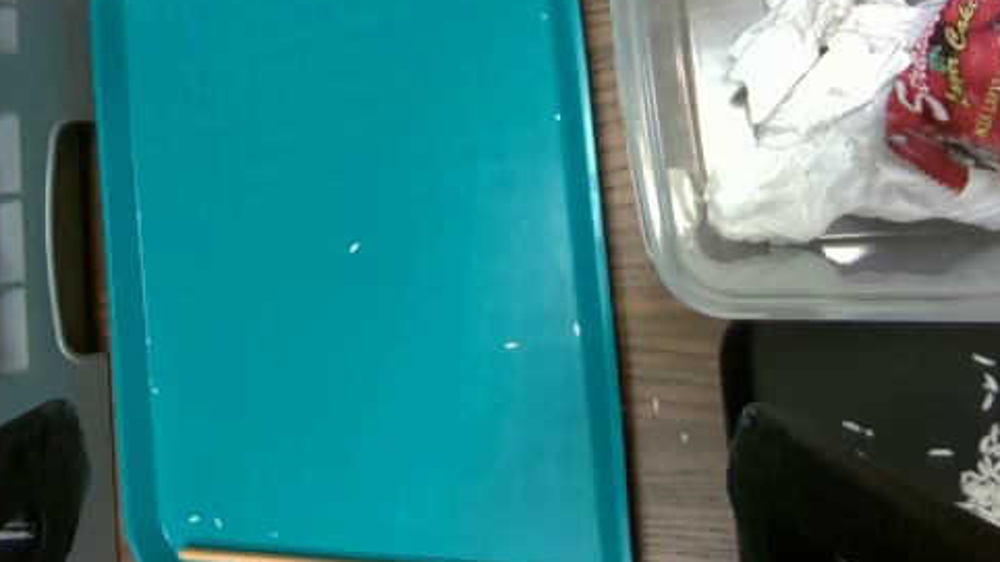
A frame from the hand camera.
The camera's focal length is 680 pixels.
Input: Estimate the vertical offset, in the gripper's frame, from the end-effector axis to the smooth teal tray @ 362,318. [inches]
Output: down 5.3
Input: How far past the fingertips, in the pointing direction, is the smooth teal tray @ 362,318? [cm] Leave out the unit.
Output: 22.1
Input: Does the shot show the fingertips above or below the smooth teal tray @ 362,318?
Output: below
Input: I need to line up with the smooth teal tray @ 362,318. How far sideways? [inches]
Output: left 0.9
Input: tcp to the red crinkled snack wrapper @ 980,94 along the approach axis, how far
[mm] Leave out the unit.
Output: 124
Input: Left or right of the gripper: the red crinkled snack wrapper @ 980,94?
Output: right
